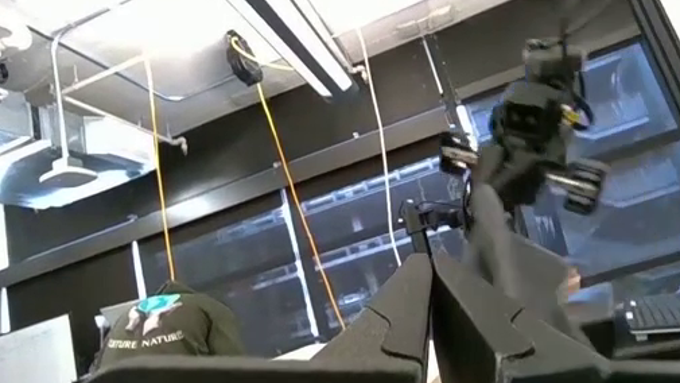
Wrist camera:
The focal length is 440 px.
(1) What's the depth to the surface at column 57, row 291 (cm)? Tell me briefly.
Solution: The depth of the surface at column 57, row 291 is 390.7cm.
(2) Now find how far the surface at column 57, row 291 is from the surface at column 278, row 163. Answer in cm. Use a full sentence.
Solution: The Euclidean distance from the surface at column 278, row 163 to the surface at column 57, row 291 measures 225.3cm.
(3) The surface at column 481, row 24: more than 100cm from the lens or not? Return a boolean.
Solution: true
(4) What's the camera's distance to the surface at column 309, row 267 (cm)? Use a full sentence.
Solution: Relative to the camera, the surface at column 309, row 267 sits at a depth of 331.8cm.
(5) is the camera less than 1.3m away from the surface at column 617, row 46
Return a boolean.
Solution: false
